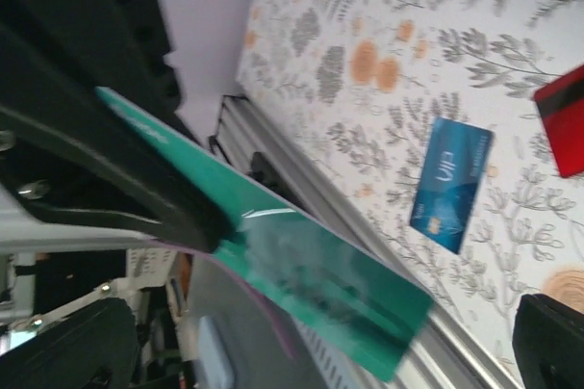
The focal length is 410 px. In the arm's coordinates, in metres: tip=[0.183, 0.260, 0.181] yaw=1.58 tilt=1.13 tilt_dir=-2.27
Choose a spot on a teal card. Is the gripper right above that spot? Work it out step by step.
Teal card: pixel (363, 306)
Going straight down, the gripper lands at: (329, 317)
Offset right in the picture ≈ 0.015 m
Offset up in the picture ≈ 0.004 m
Picture right, in the arm's axes = (cos(yaw), sin(yaw)) = (cos(1.58), sin(1.58)) = (-0.009, 1.000)
Picture up, in the arm's axes = (-sin(yaw), cos(yaw)) = (-1.000, -0.009)
Move = offset right × picture right + offset up × picture up = 0.015 × (-0.009, 1.000) + 0.004 × (-1.000, -0.009) = (-0.004, 0.015) m
Target = tip + move = (0.183, 0.260) + (-0.004, 0.015) = (0.179, 0.275) m
Distance to move = √((-0.004)² + 0.015²) = 0.016 m
Lined up (within 0.02 m)? 0.016 < 0.02, so yes
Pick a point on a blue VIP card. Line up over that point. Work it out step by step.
Blue VIP card: pixel (459, 142)
Going straight down, the gripper lands at: (329, 317)
Offset right in the picture ≈ -0.105 m (as if seen from straight overhead; perspective puts the point's pixel right of the landing spot)
Offset up in the picture ≈ 0.086 m
Picture right, in the arm's axes = (cos(yaw), sin(yaw)) = (cos(1.58), sin(1.58)) = (-0.009, 1.000)
Picture up, in the arm's axes = (-sin(yaw), cos(yaw)) = (-1.000, -0.009)
Move = offset right × picture right + offset up × picture up = -0.105 × (-0.009, 1.000) + 0.086 × (-1.000, -0.009) = (-0.085, -0.106) m
Target = tip + move = (0.183, 0.260) + (-0.085, -0.106) = (0.098, 0.154) m
Distance to move = √((-0.085)² + (-0.106)²) = 0.136 m
Lined up to begin with (within 0.02 m)? 0.136 ≥ 0.02, so no
